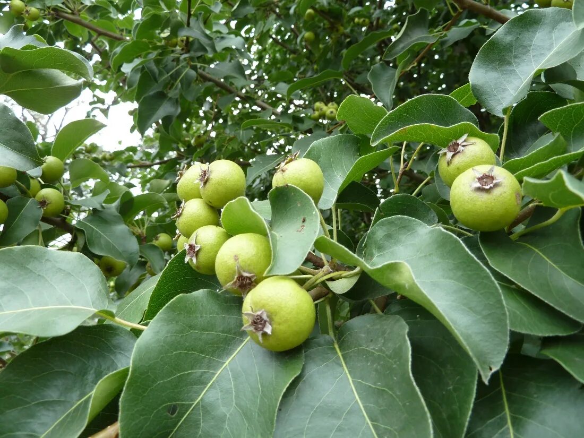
Question: I'd like to know the width of the pear cluster @ (246, 251). Measure in centimeters. Just the number.
Answer: 5.9

Question: How wide must the gripper open to fit around the unripe pear @ (486, 198)? Measure in centimeters. Just the number.
Answer: 2.8

Question: What distance separates the green leaf @ (437, 282) from the camera? Measure in centimeters. Just the number.
Answer: 20.7

Question: Distance of the pear cluster @ (246, 251) from the lens? Measure in centimeters. Just the number.
Answer: 22.6

